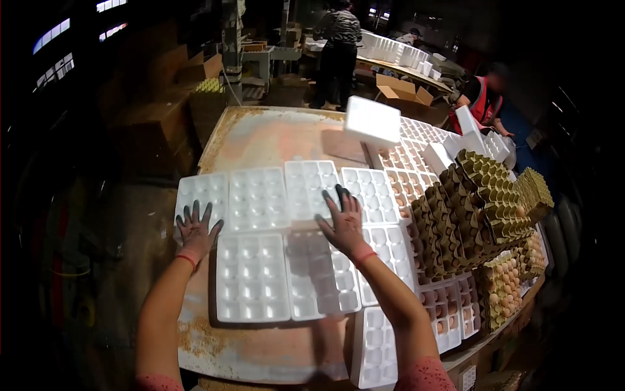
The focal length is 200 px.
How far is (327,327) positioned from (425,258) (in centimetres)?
37.7

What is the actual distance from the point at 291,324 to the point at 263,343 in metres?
0.096

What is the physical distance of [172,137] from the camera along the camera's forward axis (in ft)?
3.690

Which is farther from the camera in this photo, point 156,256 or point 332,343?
point 156,256

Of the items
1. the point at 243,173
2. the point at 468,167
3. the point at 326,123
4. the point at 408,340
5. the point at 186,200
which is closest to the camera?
the point at 408,340

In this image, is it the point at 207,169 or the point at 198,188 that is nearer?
the point at 198,188

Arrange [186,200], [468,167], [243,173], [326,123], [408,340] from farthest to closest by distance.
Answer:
[326,123] > [243,173] > [186,200] > [468,167] > [408,340]

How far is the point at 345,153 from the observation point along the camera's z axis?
0.913m

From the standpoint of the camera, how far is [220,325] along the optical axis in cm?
42.4

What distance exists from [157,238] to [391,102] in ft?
8.077

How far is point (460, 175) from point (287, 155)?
26.63 inches

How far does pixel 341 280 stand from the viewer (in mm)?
543

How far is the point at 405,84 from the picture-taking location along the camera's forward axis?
1976 mm

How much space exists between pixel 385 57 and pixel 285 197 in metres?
2.880

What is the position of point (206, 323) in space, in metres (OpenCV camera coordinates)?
(-0.269, 0.361, 0.414)

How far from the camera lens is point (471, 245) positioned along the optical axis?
36.5cm

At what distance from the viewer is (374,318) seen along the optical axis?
1.544 ft

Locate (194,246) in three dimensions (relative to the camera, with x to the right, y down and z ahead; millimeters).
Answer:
(-258, 128, 409)

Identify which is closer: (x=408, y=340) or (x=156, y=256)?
(x=408, y=340)

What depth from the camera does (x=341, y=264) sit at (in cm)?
58.6

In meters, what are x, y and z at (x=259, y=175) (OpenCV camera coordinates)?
(-0.154, -0.060, 0.682)

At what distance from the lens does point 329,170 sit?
730 millimetres

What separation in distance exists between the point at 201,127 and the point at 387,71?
4.114 metres
